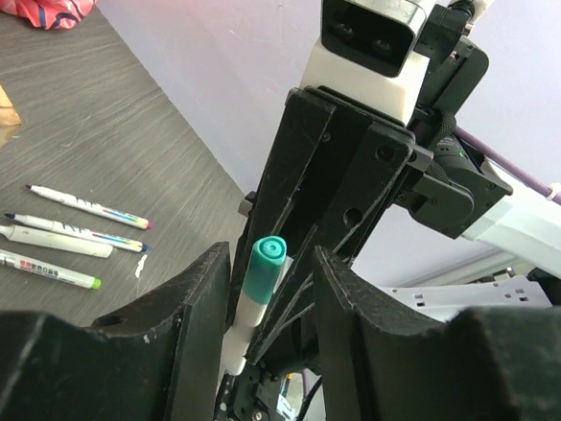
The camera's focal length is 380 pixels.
How far off is the spot at pixel (220, 0) from whoever took this picture? In m, please. Reply in plain English. It's 0.564 m away.
Estimate the camera's range to the spot at pixel (401, 252). In m, please. Reply in plain English. About 0.740 m.
Report the depth value at the spot at pixel (441, 119). In m, please. Reply in plain English. Maybe 0.251 m.
For the spot at pixel (376, 263) and the spot at pixel (62, 136), which is farther from the camera? Reply in plain English. My answer is the spot at pixel (376, 263).
What's the camera depth reading for the spot at pixel (211, 373)? In m, please. Reply in plain English. Close to 0.105 m.
I'd like the distance from the camera to the spot at pixel (231, 343). In m, please. Reply in plain English. The camera is 0.169 m from the spot at pixel (231, 343).
What's the straight distance from the spot at pixel (441, 119) over to the spot at pixel (62, 136)? In m, please. Reply in plain English. Looks like 0.357 m.
